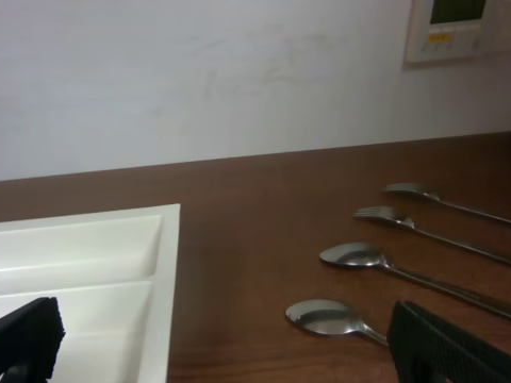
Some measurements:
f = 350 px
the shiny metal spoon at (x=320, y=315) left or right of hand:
Right
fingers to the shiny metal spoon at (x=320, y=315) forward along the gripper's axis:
16 centimeters
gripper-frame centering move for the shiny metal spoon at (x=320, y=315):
9 centimeters right; 16 centimeters down
